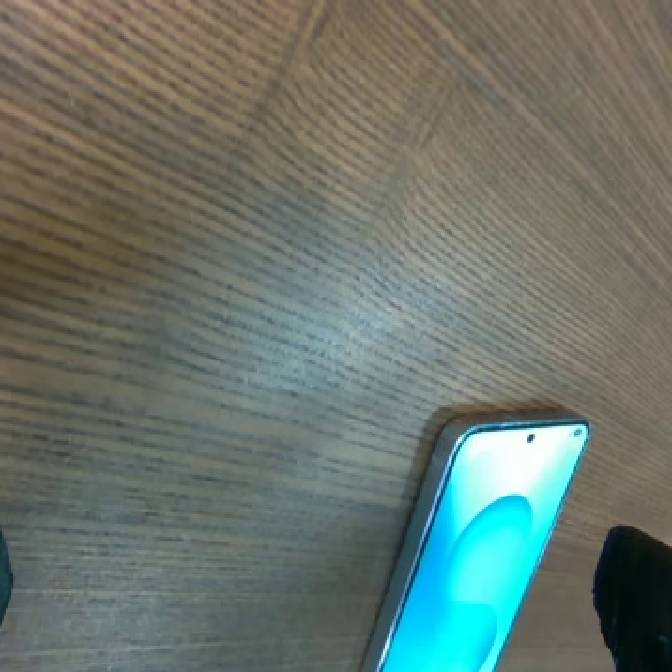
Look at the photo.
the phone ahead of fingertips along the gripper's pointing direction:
3.1 inches
